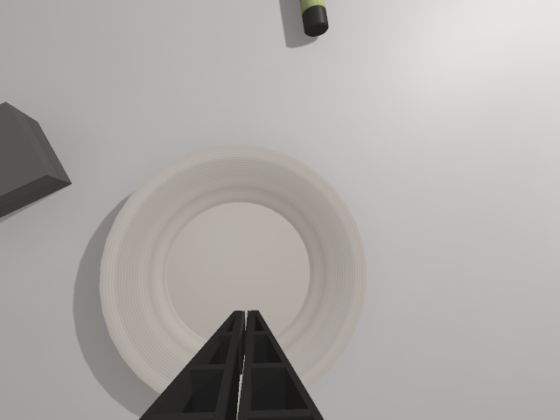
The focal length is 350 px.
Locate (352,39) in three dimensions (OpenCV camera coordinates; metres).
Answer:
(0.056, -0.133, 0.275)

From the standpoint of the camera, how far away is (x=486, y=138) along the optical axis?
290mm

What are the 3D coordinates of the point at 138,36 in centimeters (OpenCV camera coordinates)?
(-9.9, -12.1, 24.7)

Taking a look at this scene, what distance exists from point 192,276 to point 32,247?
0.10 metres

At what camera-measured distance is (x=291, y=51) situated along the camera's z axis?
26.6cm

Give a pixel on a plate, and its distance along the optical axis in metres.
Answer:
(232, 259), 0.244 metres

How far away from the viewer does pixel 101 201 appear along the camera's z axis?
23.5 cm

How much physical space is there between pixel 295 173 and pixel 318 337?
0.11 meters

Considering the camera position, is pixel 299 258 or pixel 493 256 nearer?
pixel 299 258

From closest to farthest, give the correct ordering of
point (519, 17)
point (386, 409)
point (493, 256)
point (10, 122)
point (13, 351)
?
point (10, 122), point (13, 351), point (386, 409), point (493, 256), point (519, 17)

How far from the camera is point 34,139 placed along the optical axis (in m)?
0.21

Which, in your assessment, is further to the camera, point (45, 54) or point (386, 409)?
point (386, 409)

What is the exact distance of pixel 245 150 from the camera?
23.8 centimetres

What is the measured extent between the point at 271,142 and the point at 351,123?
64 millimetres

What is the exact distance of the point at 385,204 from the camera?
0.27m

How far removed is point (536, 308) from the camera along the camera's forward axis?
11.31 inches

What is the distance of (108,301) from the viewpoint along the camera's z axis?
0.712ft
